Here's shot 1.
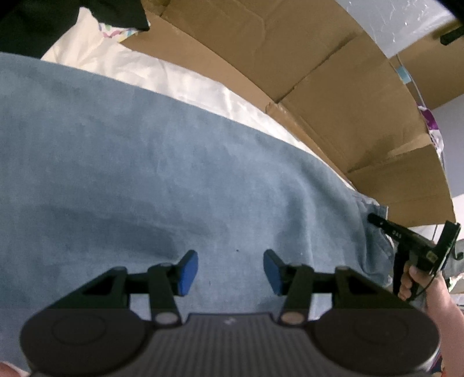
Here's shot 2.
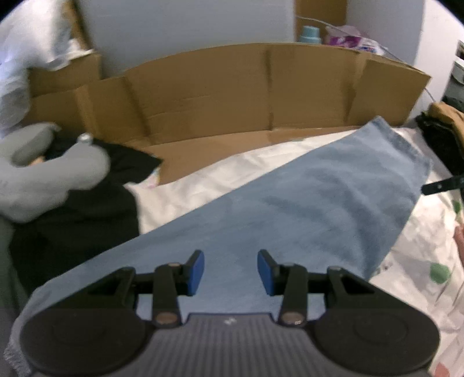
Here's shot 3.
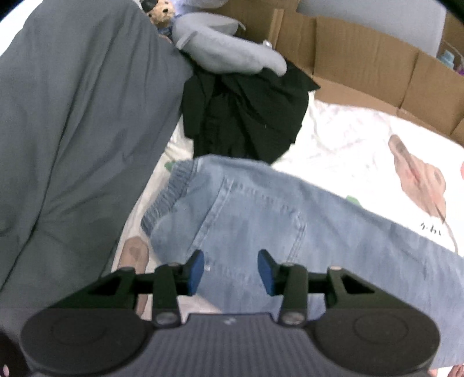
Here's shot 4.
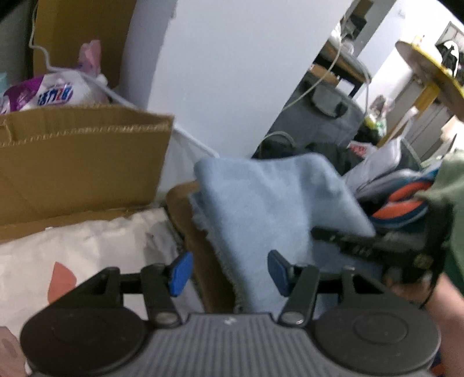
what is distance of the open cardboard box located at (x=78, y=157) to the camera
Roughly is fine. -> 8 inches
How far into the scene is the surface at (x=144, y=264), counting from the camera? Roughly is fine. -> 12 inches
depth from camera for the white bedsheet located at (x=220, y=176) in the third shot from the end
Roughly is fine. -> 15 inches
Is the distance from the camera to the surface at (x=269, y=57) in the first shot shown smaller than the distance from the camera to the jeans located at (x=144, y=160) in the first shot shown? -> no
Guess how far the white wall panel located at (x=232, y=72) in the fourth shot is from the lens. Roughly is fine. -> 10 inches
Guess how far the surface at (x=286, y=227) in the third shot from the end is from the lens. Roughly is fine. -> 12 inches
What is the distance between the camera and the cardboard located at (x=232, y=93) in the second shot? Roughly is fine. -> 17 inches
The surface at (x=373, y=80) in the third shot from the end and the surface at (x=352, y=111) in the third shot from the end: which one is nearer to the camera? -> the surface at (x=373, y=80) in the third shot from the end
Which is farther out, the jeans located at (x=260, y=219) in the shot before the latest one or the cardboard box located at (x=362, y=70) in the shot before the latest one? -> the cardboard box
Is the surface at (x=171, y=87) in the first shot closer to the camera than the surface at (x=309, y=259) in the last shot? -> yes
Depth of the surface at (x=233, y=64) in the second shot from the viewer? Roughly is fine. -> 15 inches
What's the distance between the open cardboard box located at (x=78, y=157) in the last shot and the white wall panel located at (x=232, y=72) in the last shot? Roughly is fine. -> 9 inches
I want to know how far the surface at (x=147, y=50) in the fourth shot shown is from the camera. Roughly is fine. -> 9 inches
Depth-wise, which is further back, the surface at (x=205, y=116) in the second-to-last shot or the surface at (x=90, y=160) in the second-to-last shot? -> the surface at (x=205, y=116) in the second-to-last shot
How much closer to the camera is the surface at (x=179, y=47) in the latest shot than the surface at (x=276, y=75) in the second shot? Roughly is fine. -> 8 inches
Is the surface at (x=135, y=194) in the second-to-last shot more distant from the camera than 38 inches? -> no
